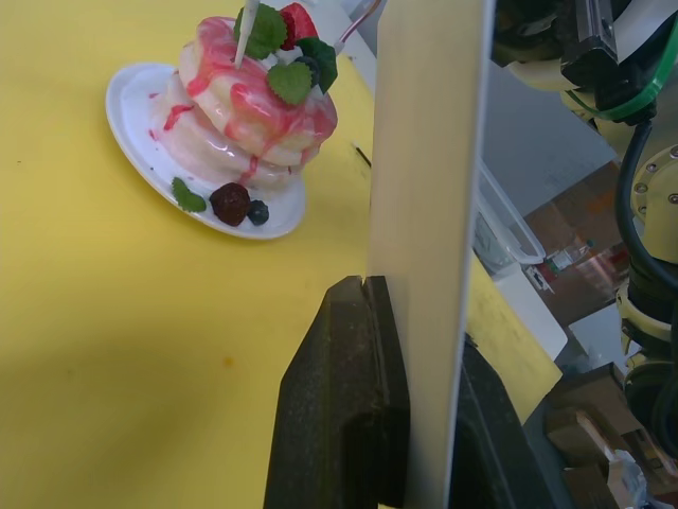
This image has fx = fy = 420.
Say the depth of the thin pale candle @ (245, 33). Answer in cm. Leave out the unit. 17.2
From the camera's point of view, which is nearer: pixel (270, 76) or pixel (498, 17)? pixel (498, 17)
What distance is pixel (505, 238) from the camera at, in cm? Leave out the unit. 48.3
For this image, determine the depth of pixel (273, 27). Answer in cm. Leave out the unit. 18.5
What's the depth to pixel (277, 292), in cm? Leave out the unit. 21.9
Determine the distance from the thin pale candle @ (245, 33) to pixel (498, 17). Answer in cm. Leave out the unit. 10.1
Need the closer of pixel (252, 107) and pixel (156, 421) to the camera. pixel (156, 421)
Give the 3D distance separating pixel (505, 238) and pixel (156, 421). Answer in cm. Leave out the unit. 43.5
